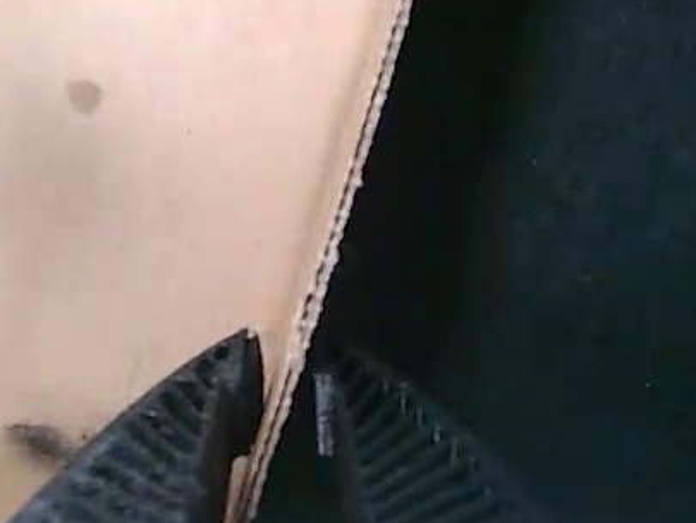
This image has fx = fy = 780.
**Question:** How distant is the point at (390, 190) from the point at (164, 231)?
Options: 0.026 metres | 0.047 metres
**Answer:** 0.047 metres

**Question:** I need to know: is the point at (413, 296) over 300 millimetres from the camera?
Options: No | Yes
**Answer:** No

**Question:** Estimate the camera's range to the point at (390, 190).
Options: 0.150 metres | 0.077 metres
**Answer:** 0.150 metres

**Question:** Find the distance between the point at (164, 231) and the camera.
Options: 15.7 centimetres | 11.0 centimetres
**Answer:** 15.7 centimetres

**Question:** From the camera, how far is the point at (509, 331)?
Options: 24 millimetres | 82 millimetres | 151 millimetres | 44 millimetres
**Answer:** 151 millimetres

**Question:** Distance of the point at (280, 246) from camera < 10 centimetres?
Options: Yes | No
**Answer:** No

